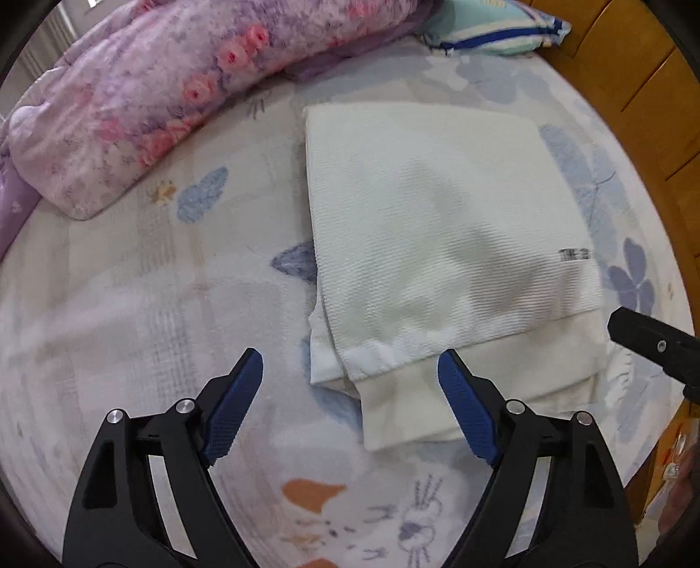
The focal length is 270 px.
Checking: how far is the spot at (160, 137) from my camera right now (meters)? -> Roughly 0.233 m from the viewpoint.
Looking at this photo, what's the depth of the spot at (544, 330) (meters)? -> Depth: 0.180 m.
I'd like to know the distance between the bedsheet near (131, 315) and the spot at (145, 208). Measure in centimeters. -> Straight line: 13.2 cm.
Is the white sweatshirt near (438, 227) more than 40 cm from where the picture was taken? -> no
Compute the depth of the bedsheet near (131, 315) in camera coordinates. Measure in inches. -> It's about 7.8 in away.
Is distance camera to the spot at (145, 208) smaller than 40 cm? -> yes
